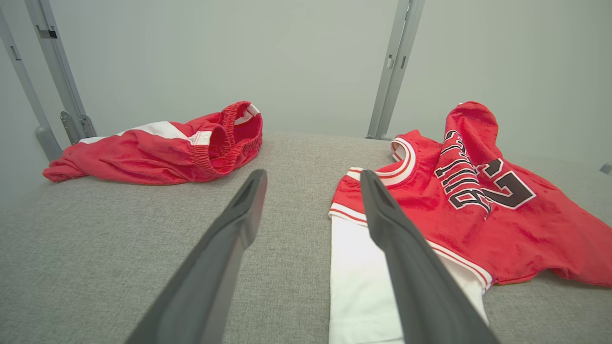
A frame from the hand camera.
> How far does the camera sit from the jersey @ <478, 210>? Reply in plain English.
The range from the camera to the jersey @ <478, 210> is 0.251 meters.
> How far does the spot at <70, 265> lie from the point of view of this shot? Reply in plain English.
The depth of the spot at <70, 265> is 0.193 meters.
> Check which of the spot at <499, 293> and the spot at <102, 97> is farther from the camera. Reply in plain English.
Looking at the spot at <499, 293> and the spot at <102, 97>, the one further back is the spot at <102, 97>.
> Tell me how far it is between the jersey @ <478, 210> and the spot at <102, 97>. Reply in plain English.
The vector from the jersey @ <478, 210> to the spot at <102, 97> has a length of 1.012 meters.
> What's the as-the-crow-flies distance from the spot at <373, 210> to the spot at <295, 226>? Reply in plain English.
The actual distance between the spot at <373, 210> and the spot at <295, 226> is close to 0.174 meters.
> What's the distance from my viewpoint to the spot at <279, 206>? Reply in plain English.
The camera sees the spot at <279, 206> at a depth of 0.270 meters.
